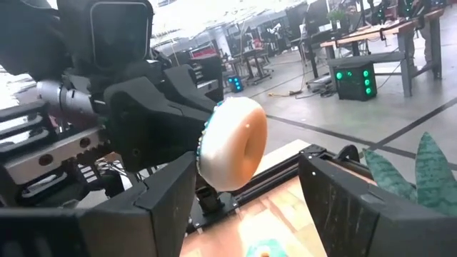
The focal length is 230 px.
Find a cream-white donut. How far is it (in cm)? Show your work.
Position in the image: (232, 145)
Endpoints: (215, 187), (250, 98)
Size in the image = √((250 − 215)² + (187 − 98)²) = 96 px
Actual size ≈ 4.8 cm
Depth = focal length × actual size ÷ size in the image = 230 × 4.8 ÷ 96 = 11.5 cm
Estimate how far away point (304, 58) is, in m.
5.09
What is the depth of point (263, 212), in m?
0.58
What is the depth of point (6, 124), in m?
0.11
